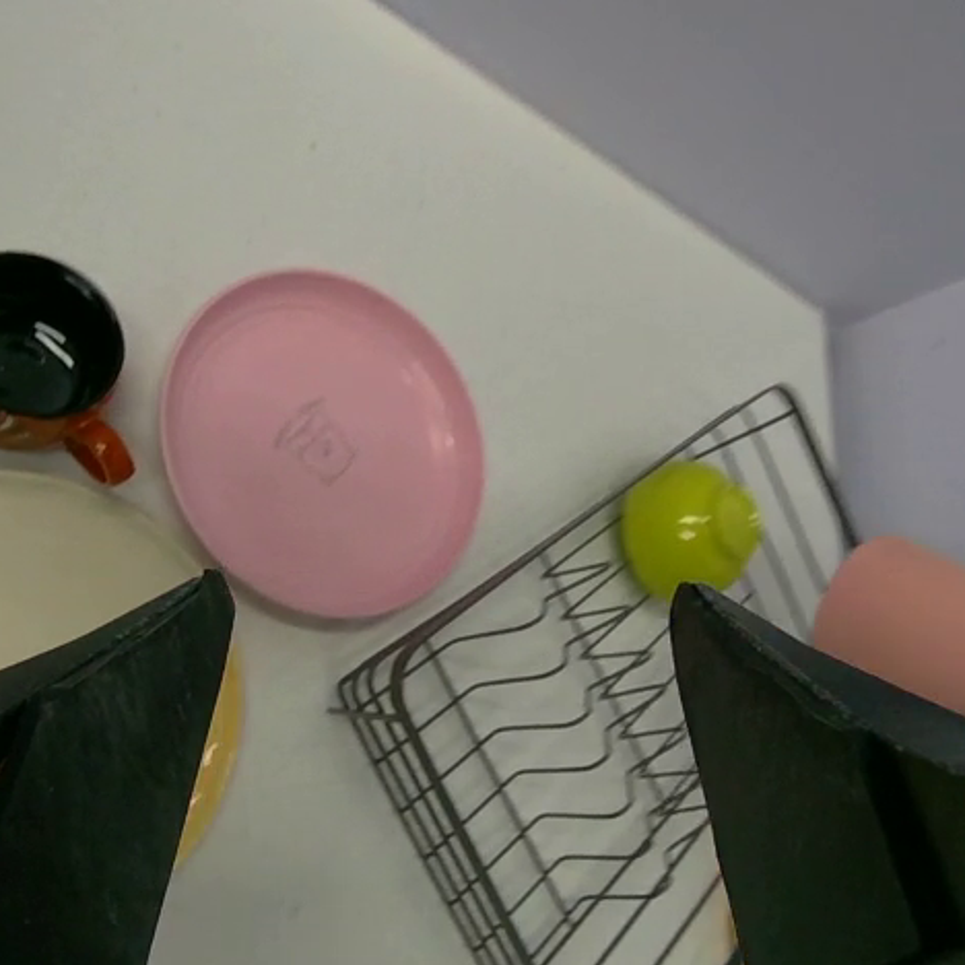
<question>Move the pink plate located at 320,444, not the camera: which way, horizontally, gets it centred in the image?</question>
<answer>Right</answer>
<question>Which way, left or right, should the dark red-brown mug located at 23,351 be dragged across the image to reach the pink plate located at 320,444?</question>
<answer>Right</answer>
